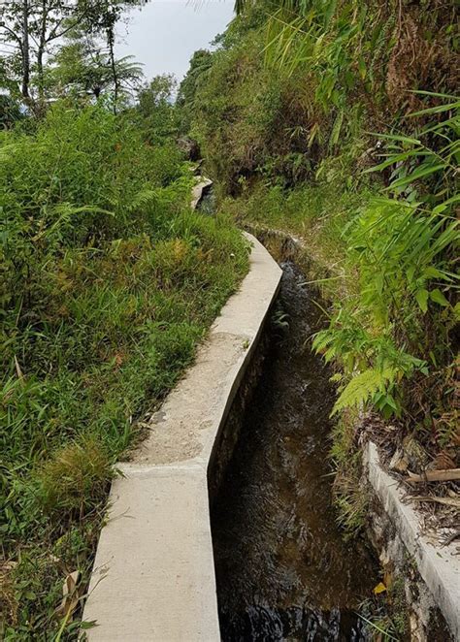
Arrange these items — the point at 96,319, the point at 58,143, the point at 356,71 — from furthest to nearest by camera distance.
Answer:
1. the point at 58,143
2. the point at 96,319
3. the point at 356,71

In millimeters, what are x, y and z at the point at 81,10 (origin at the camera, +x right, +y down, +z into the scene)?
(-3499, -7306, 11102)

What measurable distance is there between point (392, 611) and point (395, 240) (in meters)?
1.46

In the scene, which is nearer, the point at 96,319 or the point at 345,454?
the point at 345,454

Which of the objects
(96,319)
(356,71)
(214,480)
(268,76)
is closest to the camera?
(356,71)

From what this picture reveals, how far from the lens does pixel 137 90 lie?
14320 mm

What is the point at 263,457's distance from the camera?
10.00ft

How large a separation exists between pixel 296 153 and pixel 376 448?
868 centimetres

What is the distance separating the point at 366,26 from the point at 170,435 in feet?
6.74

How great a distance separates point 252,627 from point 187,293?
271cm

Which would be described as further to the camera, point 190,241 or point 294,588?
point 190,241

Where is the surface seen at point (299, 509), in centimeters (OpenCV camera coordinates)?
(38, 103, 259)

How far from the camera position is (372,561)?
2205 millimetres

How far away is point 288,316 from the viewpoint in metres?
5.56

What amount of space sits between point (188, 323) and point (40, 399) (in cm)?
142

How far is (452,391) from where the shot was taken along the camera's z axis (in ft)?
5.94

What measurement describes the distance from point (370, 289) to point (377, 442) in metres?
0.77

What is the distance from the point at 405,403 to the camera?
6.75 ft

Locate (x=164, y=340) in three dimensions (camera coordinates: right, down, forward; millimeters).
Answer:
(-446, 135, 3215)

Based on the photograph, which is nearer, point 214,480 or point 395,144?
point 395,144

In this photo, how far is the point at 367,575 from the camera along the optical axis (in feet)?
7.06

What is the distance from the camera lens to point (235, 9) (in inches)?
151

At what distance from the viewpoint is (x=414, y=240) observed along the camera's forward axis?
5.46 ft
